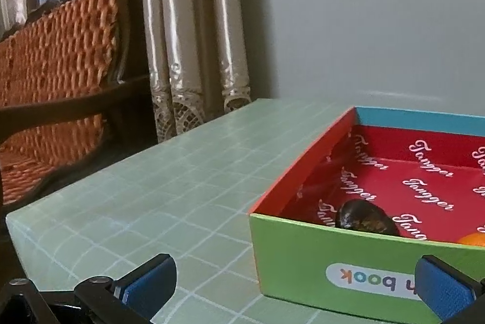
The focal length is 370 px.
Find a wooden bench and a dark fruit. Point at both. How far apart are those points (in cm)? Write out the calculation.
Wooden bench: at (28, 124), depth ~ 52.9 cm
Dark fruit: at (365, 217), depth ~ 23.0 cm
Difference across the image ~ 54.1 cm
Depth difference = 52.9 - 23.0 = 29.9 cm
Straight-line distance = sqrt(difference across the image**2 + depth difference**2) = sqrt(54.1**2 + 29.9**2) = 61.8 cm
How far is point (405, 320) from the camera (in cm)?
17.7
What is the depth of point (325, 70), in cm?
70.8
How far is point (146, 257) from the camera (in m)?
0.248
